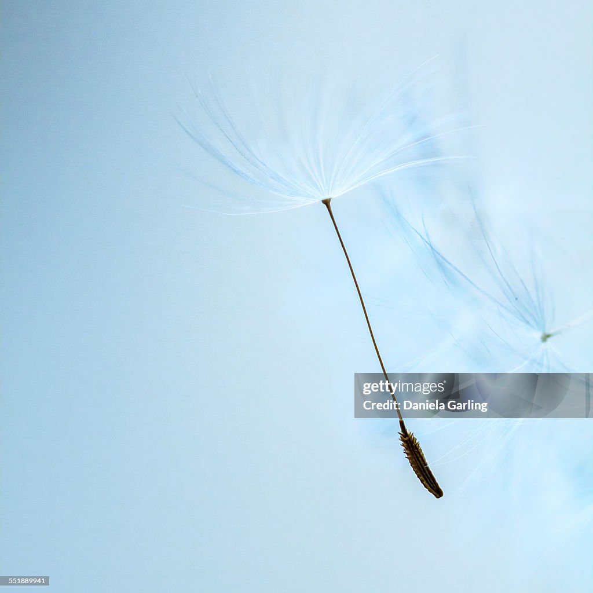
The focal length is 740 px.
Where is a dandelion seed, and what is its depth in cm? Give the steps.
Position in the image: (329, 168)
Edges: (211, 79), (442, 494)
Apparent span = √((442 - 211)² + (494 - 79)²) = 475 px
Real span ≈ 2.0 cm
Depth = focal length · real span / apparent span = 740 · 2.0 / 475 = 3.1 cm
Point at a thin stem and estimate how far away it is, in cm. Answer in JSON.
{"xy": [363, 306], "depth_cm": 3.0}
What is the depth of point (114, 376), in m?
0.034
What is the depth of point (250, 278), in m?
0.033
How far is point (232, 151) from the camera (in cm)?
3.3
